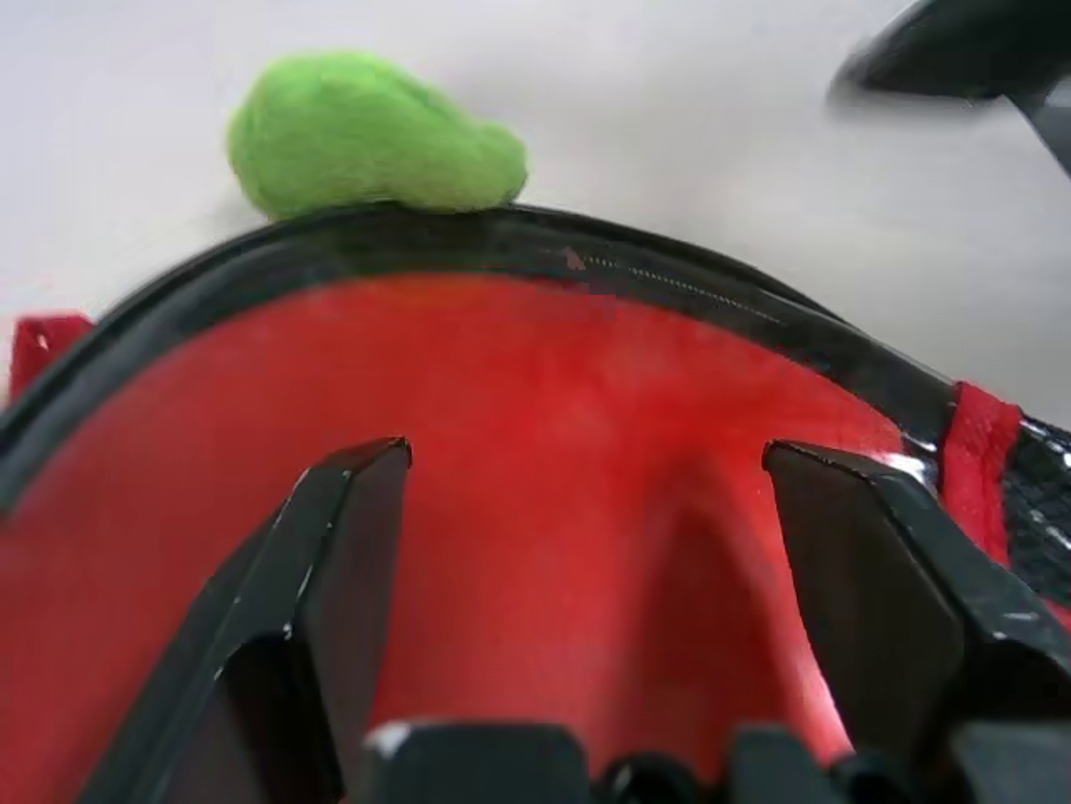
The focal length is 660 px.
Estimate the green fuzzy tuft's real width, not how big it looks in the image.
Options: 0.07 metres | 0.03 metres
0.03 metres
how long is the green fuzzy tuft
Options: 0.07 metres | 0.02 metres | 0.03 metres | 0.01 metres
0.07 metres
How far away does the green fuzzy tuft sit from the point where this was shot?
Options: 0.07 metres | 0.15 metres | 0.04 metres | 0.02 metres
0.15 metres
